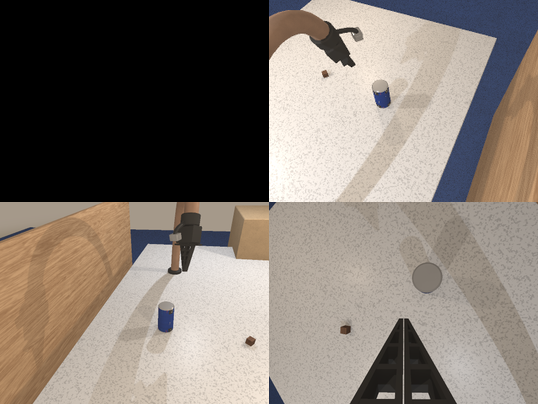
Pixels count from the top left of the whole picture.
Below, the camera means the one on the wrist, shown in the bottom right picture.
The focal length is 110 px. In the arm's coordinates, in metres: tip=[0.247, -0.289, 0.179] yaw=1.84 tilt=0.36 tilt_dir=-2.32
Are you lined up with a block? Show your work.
Block: pixel (345, 329)
Where the gripper would land: (418, 305)
Offset right in the picture ≈ -0.258 m
Offset up in the picture ≈ -0.090 m
Picture right, in the arm's axes = (cos(yaw), sin(yaw)) = (cos(1.84), sin(1.84)) = (-0.266, 0.964)
Picture up, in the arm's axes = (-sin(yaw), cos(yaw)) = (-0.964, -0.266)
Move = offset right × picture right + offset up × picture up = -0.258 × (-0.266, 0.964) + (-0.090) × (-0.964, -0.266) = (0.155, -0.225) m
Goal = tip + move = (0.247, -0.289) + (0.155, -0.225) = (0.402, -0.514) m
Distance to move = √(0.155² + (-0.225)²) = 0.273 m
Lined up (within 0.02 m)? 0.273 ≥ 0.02, so no
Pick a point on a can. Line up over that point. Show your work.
Can: pixel (427, 277)
Where the gripper would land: (418, 305)
Offset right in the picture ≈ 0.026 m
Offset up in the picture ≈ 0.072 m
Picture right, in the arm's axes = (cos(yaw), sin(yaw)) = (cos(1.84), sin(1.84)) = (-0.266, 0.964)
Picture up, in the arm's axes = (-sin(yaw), cos(yaw)) = (-0.964, -0.266)
Move = offset right × picture right + offset up × picture up = 0.026 × (-0.266, 0.964) + 0.072 × (-0.964, -0.266) = (-0.076, 0.006) m
Goal = tip + move = (0.247, -0.289) + (-0.076, 0.006) = (0.171, -0.283) m
Distance to move = √((-0.076)² + 0.006²) = 0.076 m
Lined up to begin with (within 0.02 m)? 0.076 ≥ 0.02, so no
